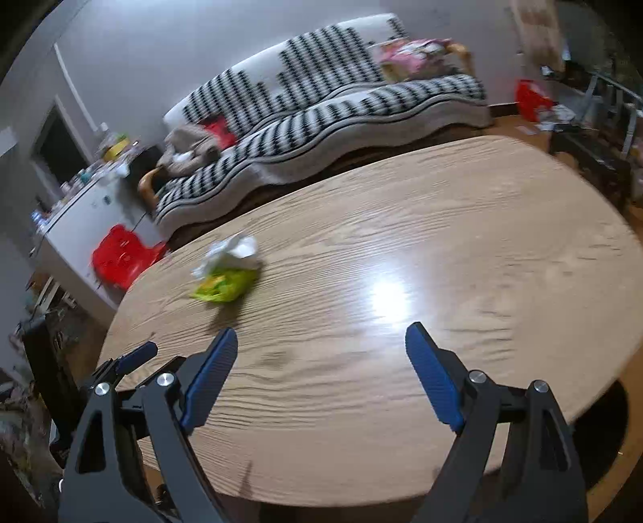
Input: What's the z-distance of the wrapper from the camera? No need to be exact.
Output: The wrapper sits about 32 cm away.
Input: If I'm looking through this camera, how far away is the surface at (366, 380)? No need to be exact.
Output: Close to 21 cm.
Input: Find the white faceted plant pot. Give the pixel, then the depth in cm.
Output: I can't find the white faceted plant pot in this picture.
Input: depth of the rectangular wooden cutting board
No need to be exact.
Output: I can't spot any rectangular wooden cutting board.
